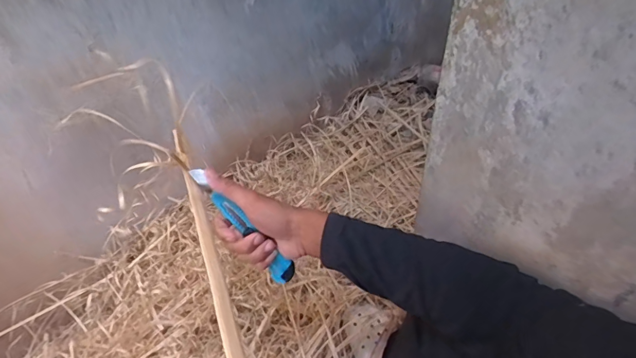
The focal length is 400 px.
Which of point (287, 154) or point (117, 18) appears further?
point (287, 154)

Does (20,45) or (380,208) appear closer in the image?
(20,45)

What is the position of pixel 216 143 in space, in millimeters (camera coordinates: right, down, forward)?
(-248, -87, 973)

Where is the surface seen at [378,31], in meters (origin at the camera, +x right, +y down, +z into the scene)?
(0.176, -0.428, 1.158)

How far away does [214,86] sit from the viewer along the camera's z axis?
0.89 metres

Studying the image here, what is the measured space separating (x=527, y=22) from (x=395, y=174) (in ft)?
2.71

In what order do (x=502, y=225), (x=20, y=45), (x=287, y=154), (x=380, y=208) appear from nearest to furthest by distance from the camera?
1. (x=502, y=225)
2. (x=20, y=45)
3. (x=380, y=208)
4. (x=287, y=154)

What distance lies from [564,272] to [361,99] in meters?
0.94

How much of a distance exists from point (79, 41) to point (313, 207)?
1.967 ft

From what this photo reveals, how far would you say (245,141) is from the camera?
1042mm

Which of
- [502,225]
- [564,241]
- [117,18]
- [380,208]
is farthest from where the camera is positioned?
[380,208]

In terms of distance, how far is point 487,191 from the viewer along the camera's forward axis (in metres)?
0.41

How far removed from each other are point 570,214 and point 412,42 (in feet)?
3.51

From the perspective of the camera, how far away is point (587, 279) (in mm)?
376

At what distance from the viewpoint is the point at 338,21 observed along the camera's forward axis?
103.3cm

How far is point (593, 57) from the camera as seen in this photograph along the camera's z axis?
26.2 cm

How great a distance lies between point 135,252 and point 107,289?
9.9cm

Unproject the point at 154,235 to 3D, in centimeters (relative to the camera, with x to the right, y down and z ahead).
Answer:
(-38.1, 13.1, 93.0)

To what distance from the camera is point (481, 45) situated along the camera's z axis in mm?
316

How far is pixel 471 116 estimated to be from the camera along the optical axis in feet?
1.20

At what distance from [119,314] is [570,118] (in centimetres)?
90.9

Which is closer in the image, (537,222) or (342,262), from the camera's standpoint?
(537,222)

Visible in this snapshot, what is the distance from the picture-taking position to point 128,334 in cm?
82.2
